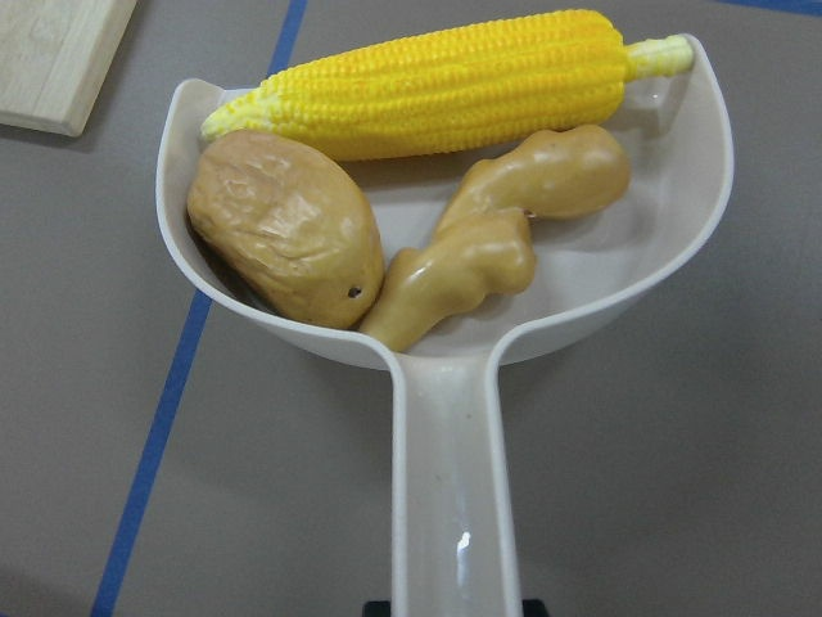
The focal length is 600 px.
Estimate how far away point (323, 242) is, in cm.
20.8
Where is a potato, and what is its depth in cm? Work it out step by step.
Location: (275, 206)
Endpoints: (212, 143), (372, 303)
Span in pixels = sqrt((372 - 212)^2 + (303 - 143)^2) = 226 px
Physical span ≈ 8.4 cm
Distance from the camera = focal length * physical span / span in pixels = 600 * 8.4 / 226 = 22.3 cm
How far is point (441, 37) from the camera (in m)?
0.242
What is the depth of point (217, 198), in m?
0.213
